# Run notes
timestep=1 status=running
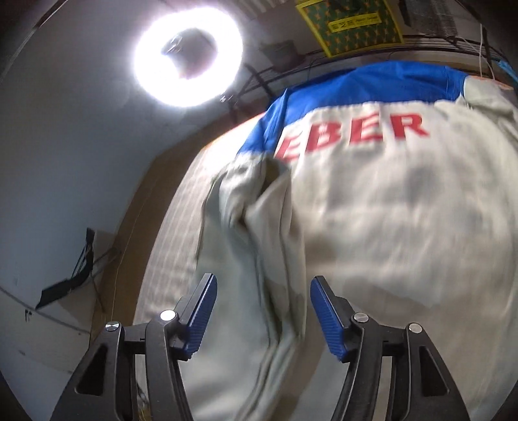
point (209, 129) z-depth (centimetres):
159
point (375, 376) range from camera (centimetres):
4
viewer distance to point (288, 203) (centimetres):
16
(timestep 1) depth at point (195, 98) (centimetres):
45
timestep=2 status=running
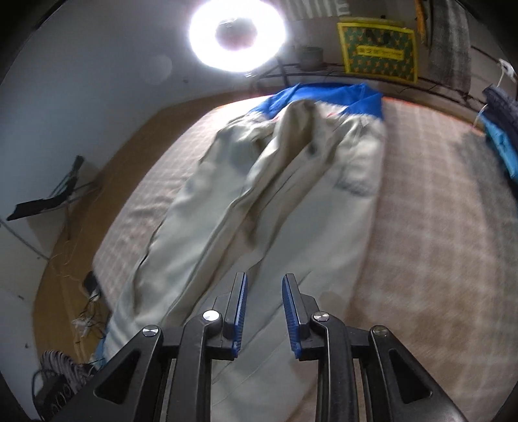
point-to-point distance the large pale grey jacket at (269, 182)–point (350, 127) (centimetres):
16
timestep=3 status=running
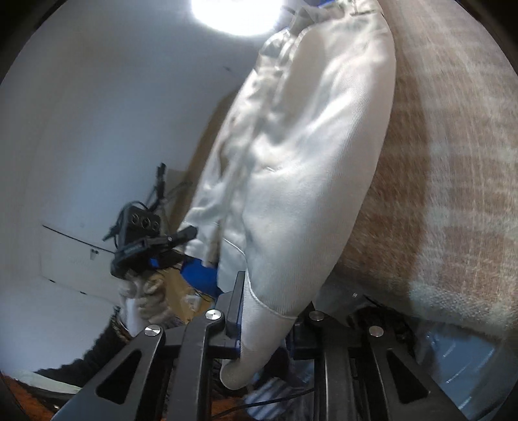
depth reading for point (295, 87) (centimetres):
15
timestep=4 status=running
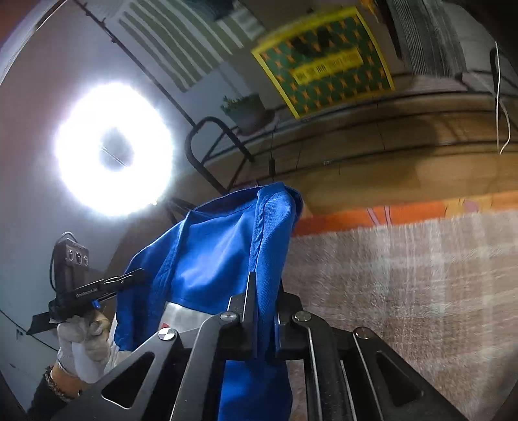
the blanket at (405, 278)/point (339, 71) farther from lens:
point (339, 71)
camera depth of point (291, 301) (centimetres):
9
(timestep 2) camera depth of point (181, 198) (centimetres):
25
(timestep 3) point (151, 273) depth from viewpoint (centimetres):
28
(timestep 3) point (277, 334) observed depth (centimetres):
8
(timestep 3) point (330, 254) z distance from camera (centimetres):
8
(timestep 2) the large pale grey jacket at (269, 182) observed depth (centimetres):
23
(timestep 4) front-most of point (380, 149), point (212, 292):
point (212, 292)
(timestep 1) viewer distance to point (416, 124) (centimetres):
16
